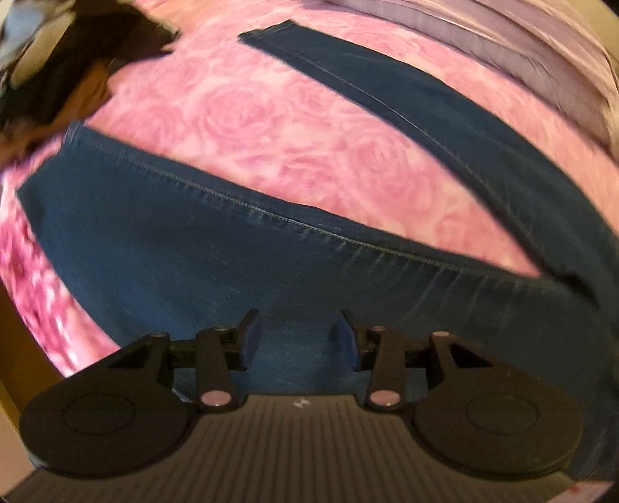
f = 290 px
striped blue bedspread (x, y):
Not visible.
